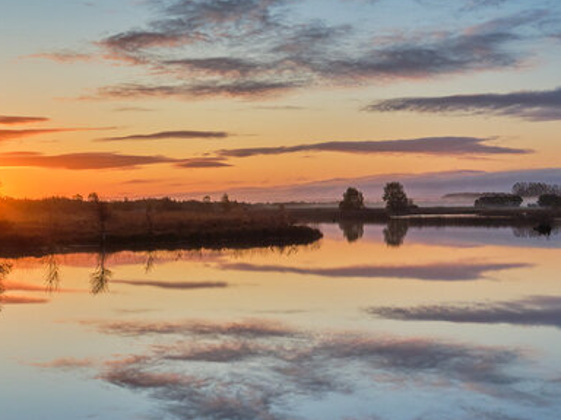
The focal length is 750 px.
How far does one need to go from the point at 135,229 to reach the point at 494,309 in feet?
124

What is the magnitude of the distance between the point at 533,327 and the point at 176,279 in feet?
49.2

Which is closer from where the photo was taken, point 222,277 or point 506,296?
point 506,296

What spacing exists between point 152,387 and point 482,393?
5.75 metres

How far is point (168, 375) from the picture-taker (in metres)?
14.1

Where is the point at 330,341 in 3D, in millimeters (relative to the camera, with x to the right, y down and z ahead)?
(1145, 3062, 17589)

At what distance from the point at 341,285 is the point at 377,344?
1176 centimetres

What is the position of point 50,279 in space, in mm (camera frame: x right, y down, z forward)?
(-9347, 2831, 29798)

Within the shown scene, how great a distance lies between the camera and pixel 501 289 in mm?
27943

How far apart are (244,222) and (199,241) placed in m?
12.1

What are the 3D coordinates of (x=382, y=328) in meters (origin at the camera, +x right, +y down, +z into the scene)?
(2.55, 3.03, 19.45)

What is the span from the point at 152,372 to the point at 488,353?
7313 millimetres

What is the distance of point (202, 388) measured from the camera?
43.2ft

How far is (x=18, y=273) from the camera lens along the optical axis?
31.7m

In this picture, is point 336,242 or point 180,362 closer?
point 180,362

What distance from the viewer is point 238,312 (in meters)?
21.7

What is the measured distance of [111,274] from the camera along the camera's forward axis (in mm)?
31887

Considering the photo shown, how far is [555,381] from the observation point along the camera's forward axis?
14494 mm

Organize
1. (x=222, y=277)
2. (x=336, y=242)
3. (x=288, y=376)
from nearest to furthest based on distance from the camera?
(x=288, y=376) → (x=222, y=277) → (x=336, y=242)

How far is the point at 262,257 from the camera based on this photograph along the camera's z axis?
42.5m

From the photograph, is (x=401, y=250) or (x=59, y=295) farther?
(x=401, y=250)

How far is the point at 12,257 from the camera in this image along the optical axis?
3959 cm

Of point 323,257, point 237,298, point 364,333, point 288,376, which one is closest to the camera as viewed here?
point 288,376
